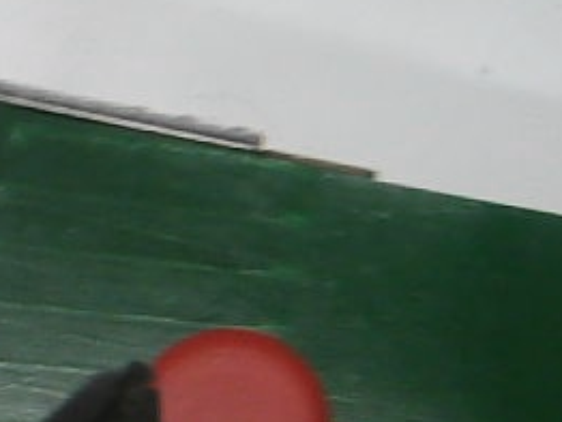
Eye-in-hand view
26 centimetres: is the point at (101, 95) farther than that from the camera? (yes/no)
yes

Distance of the point at (297, 219) from camera < 10 centimetres? (yes/no)
no

Can you tell how far the point at (20, 215) is from the camera (centimeters)?
27.0 centimetres

